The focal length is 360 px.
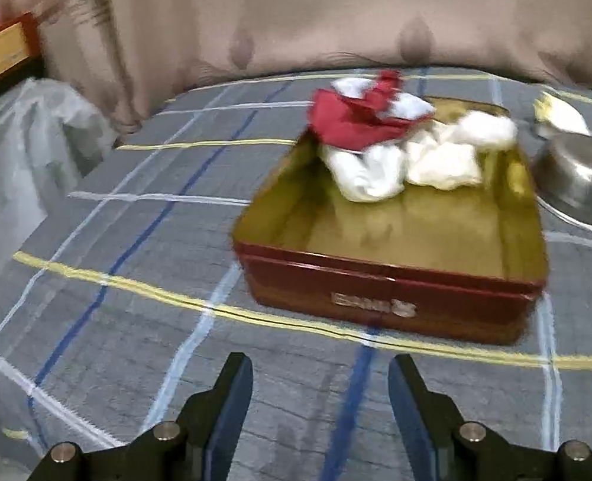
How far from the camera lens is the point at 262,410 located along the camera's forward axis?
0.17m

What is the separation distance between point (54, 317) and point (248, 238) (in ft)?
0.59

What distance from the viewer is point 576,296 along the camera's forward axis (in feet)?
0.59

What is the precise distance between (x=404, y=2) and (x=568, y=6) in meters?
0.26

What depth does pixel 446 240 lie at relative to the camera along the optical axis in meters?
0.24

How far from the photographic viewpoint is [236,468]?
5.76 inches

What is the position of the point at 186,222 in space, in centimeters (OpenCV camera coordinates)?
(-9.6, -1.7, 30.7)

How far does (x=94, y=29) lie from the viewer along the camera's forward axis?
499 mm

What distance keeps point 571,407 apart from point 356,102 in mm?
255

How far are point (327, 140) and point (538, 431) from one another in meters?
0.25

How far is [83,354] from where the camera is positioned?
213 millimetres

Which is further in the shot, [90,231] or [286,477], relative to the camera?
[90,231]

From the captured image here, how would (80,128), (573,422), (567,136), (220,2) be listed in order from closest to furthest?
(573,422) → (567,136) → (220,2) → (80,128)

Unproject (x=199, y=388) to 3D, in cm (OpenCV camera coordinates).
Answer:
(-5.5, 8.1, 18.5)

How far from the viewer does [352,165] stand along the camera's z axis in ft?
0.90

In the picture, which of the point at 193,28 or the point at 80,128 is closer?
the point at 193,28

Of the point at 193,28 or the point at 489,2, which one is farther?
the point at 193,28

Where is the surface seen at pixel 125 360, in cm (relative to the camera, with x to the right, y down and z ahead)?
(-11.1, 7.5, 20.6)

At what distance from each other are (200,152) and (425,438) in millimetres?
391

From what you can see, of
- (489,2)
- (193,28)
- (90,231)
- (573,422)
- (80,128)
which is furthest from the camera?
(80,128)

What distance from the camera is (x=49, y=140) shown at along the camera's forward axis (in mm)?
694

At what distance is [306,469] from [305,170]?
222 mm

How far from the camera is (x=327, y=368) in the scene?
18.3 cm
